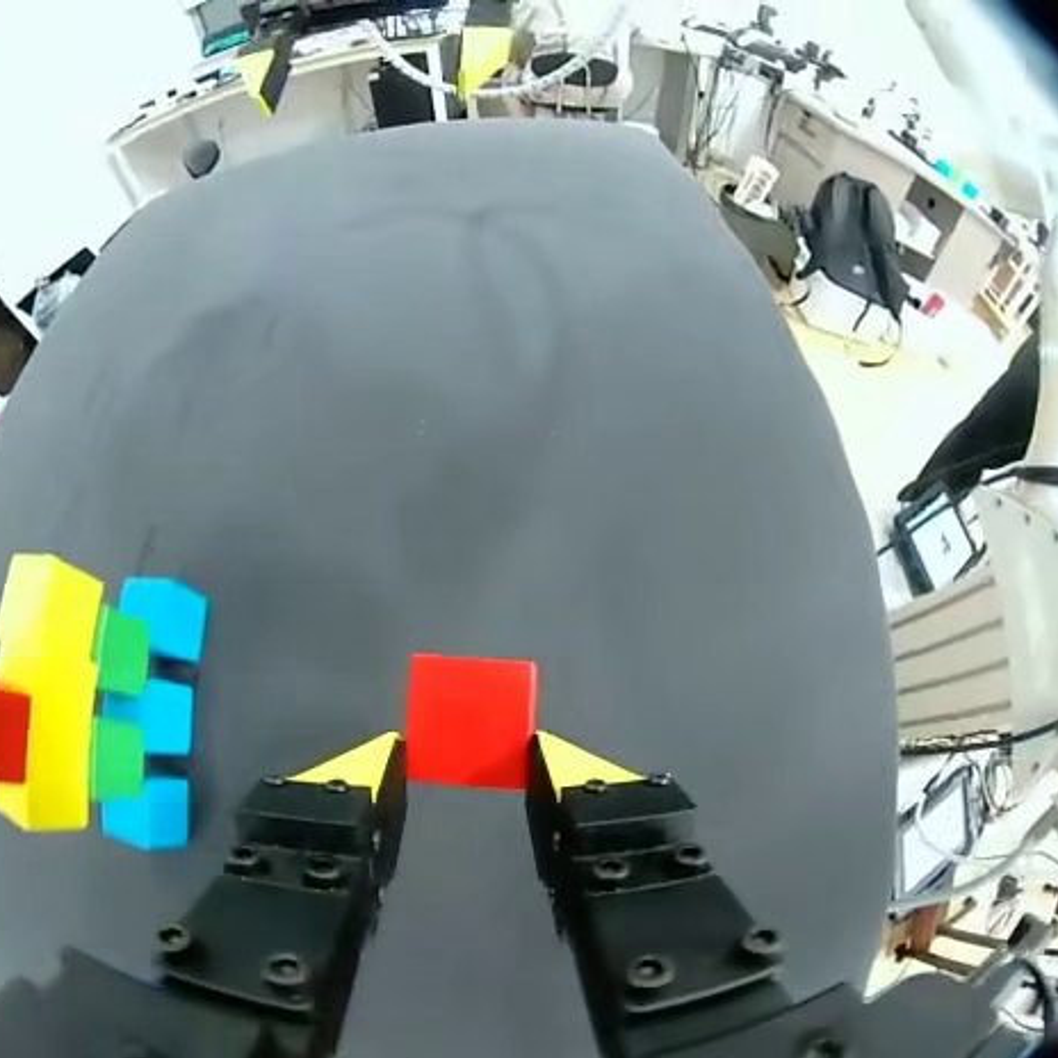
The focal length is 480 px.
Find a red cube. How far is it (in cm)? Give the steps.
Position in the image: (470, 705)
Edge pixels: (405, 718), (535, 726)
Span in the image = sqrt((535 - 405)**2 + (726 - 718)**2) = 130 px
Actual span ~ 3.1 cm
Distance from the camera = focal length * actual span / span in the image = 480 * 3.1 / 130 = 11.4 cm
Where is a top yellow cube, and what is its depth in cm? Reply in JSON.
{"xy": [69, 605], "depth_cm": 12.2}
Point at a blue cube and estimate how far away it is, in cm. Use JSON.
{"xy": [151, 822], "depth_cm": 14.1}
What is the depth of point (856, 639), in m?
0.17
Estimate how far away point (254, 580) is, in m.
0.20
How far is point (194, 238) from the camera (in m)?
0.34
